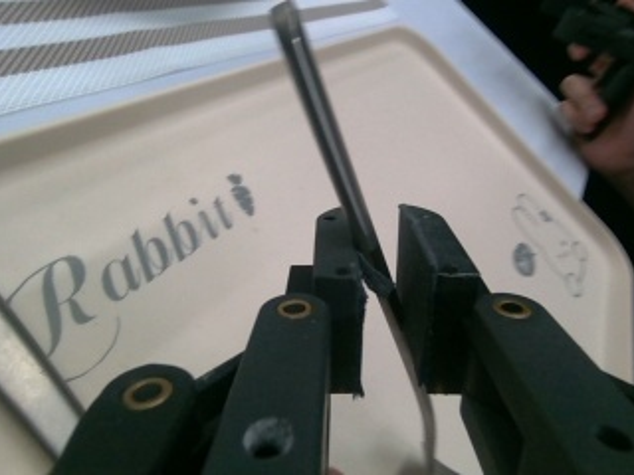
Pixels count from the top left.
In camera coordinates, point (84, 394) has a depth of 11.5 centimetres.
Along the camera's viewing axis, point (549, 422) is 4.9 centimetres out.
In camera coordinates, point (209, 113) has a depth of 19.1 centimetres.
